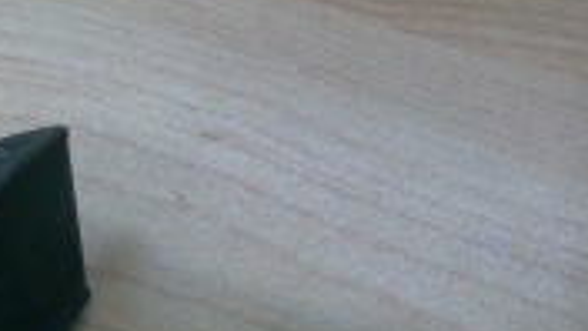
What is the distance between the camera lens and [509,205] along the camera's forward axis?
99 millimetres

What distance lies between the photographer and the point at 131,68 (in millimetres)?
114

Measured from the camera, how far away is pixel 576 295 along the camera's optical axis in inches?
3.69

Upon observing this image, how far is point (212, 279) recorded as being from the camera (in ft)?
0.327

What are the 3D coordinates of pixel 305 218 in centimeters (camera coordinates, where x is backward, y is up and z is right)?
(-10.2, -0.7, 0.2)

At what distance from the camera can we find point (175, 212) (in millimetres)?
104

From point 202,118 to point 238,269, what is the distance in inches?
0.93

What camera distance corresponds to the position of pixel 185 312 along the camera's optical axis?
98mm

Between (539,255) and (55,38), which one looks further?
(55,38)

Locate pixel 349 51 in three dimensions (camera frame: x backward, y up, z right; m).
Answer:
(-0.111, 0.018, 0.009)

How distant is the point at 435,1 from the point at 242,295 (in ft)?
0.178

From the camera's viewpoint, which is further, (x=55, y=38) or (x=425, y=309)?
(x=55, y=38)

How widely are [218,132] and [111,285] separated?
0.084 feet

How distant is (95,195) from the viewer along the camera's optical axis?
4.17 inches

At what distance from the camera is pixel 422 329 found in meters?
0.094

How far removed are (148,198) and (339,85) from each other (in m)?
0.032

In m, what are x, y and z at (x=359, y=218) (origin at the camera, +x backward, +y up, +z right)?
(-0.101, -0.007, 0.009)

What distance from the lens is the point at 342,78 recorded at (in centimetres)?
10.9

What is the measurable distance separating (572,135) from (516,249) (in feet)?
0.064
